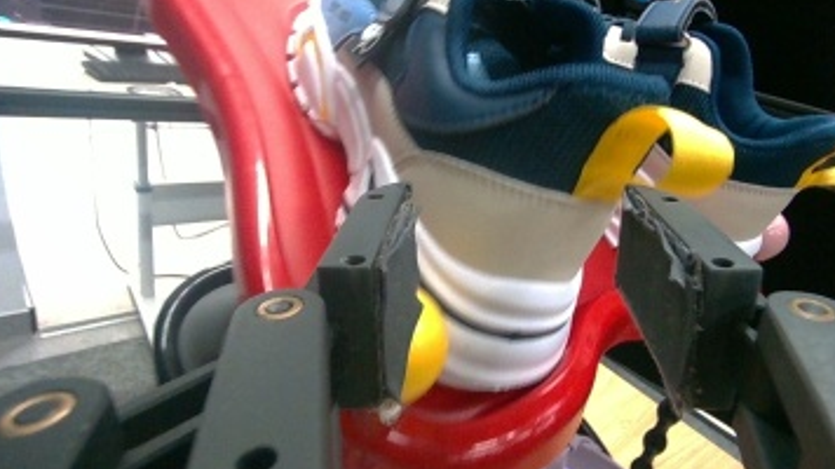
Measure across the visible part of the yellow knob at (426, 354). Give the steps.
Actual size ≈ 2.7 cm
Edge pixels: (420, 397), (435, 302)
Apparent size = √((435 - 420)² + (397 - 302)²) = 96 px
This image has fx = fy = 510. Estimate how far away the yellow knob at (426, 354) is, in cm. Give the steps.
Depth = focal length · actual size / apparent size = 510 · 2.7 / 96 = 14.3 cm
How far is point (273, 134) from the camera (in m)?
0.19
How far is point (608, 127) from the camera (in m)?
0.14
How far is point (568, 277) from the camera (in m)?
0.16
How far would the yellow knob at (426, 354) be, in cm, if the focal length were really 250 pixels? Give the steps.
Depth = focal length · actual size / apparent size = 250 · 2.7 / 96 = 7.0 cm
